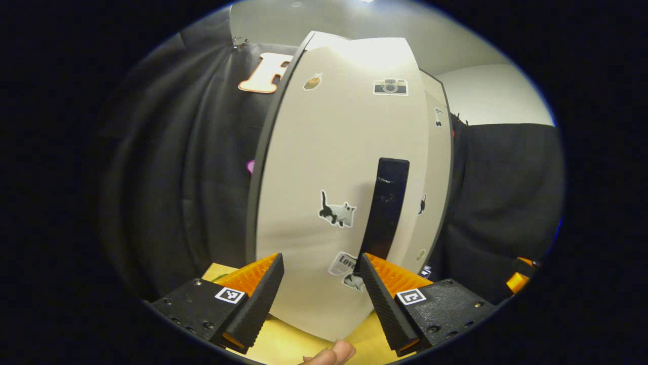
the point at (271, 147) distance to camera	0.275 m
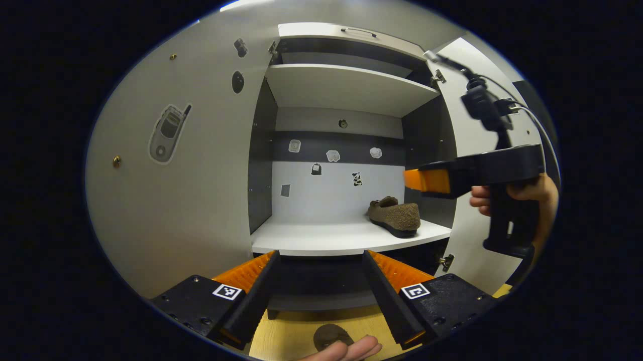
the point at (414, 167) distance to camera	0.495 m
